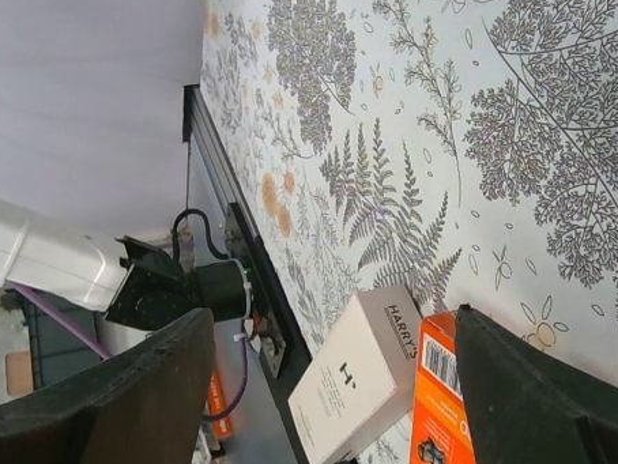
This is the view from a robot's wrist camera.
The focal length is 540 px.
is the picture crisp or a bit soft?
it's a bit soft, though the leafy pattern is still easy to make out.
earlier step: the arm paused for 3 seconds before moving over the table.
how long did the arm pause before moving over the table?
it paused for 3 seconds.
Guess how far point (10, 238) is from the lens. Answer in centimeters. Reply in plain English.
44.3 centimeters from the camera.
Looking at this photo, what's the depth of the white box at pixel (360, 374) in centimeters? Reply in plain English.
Approximately 28.7 centimeters.
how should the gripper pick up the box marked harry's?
grip opposite sides gently, don't crush it
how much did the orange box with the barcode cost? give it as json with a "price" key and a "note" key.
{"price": null, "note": "can't tell the price from the photo"}
